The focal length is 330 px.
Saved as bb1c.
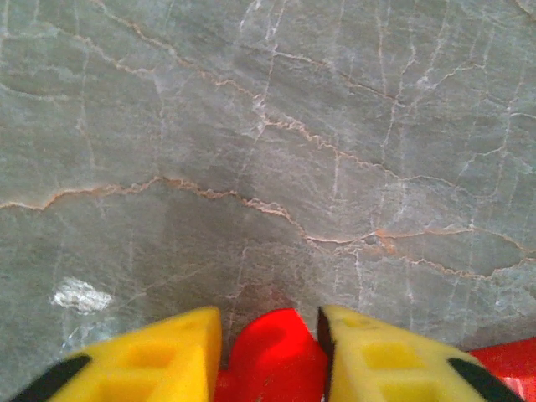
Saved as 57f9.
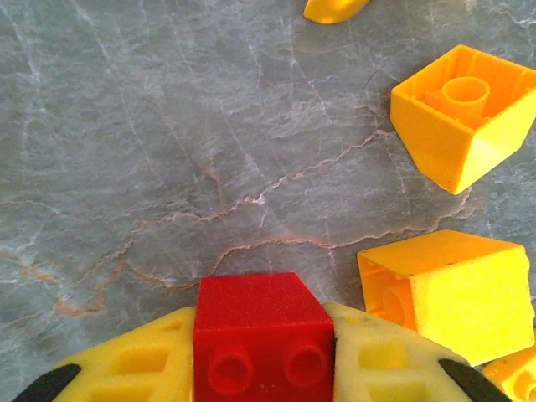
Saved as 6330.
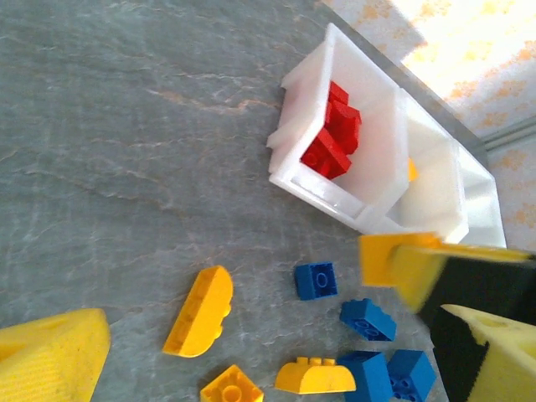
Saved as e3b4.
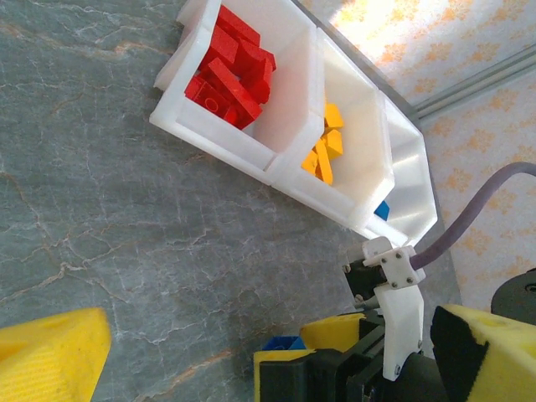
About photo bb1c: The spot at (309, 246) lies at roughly 4.3 inches from the camera.
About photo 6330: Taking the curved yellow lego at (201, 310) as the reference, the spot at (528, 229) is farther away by 18.9 inches.
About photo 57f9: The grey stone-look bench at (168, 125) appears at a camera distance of 4.1 inches.
